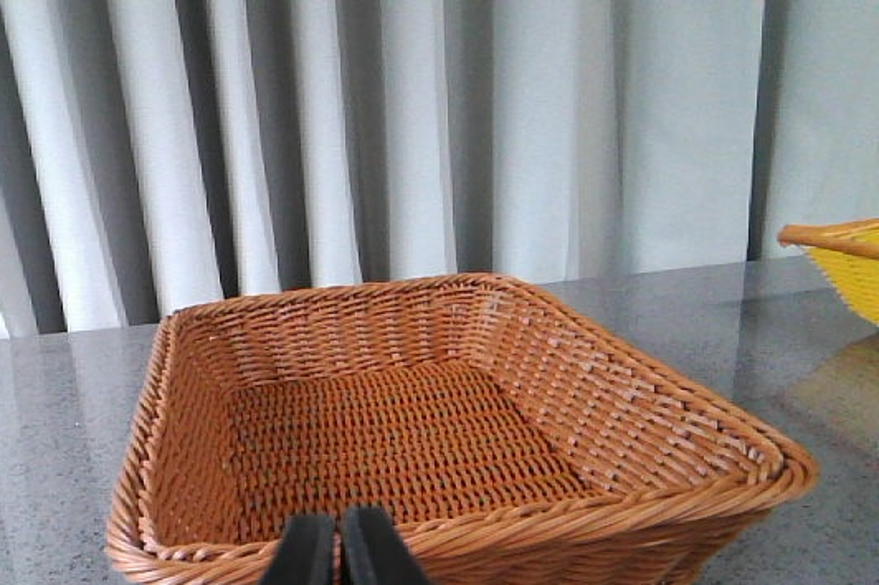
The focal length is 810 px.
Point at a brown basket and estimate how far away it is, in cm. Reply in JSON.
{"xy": [560, 480], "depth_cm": 39.2}
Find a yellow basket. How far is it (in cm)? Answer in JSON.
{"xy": [843, 248], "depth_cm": 56.4}
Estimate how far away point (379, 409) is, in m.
0.491
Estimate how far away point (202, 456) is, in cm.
39.1
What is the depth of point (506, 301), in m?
0.543
